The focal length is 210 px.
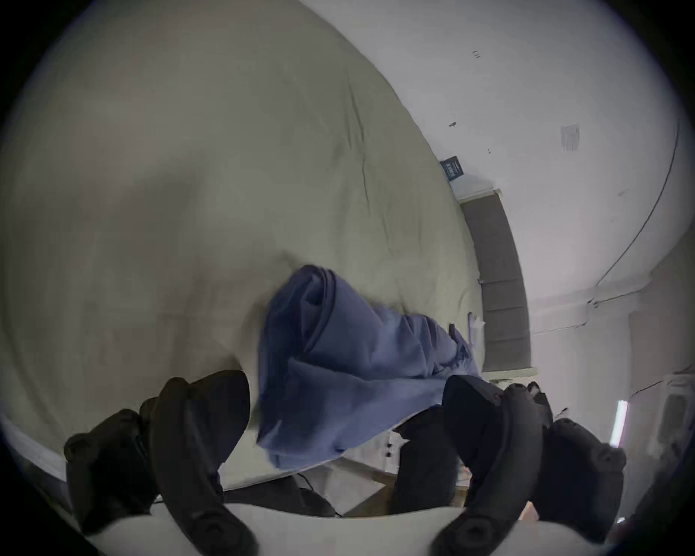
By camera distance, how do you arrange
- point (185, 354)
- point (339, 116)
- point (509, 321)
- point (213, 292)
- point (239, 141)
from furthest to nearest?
point (509, 321) > point (339, 116) > point (239, 141) > point (213, 292) > point (185, 354)

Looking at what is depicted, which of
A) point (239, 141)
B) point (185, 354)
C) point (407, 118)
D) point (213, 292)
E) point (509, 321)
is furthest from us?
point (509, 321)

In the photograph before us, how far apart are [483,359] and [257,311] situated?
115.7 cm

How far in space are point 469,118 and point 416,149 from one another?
2.044 ft

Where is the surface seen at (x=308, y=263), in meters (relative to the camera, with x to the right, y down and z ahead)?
(-0.031, -0.011, 0.166)

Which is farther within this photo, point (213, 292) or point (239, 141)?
point (239, 141)

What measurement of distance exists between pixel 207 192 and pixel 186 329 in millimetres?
84

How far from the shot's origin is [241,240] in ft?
0.411

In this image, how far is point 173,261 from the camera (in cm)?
9.0

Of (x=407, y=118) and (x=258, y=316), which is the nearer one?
(x=258, y=316)

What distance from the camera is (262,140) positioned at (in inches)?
5.73

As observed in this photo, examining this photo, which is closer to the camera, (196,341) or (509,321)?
(196,341)

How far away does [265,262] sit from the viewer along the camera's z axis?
0.137m

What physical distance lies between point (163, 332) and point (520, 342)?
1.265m

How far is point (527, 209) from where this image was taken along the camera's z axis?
4.201ft

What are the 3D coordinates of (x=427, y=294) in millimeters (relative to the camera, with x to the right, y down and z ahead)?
(147, 30, 375)

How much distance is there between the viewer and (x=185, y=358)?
0.086 metres

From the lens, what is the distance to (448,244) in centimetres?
62.1

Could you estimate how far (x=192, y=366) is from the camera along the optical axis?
87 mm

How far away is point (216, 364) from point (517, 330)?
1.234 m

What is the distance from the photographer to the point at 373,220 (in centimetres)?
26.0

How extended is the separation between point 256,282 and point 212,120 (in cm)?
13.2

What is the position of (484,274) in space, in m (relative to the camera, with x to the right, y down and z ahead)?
(0.780, -0.025, 1.054)
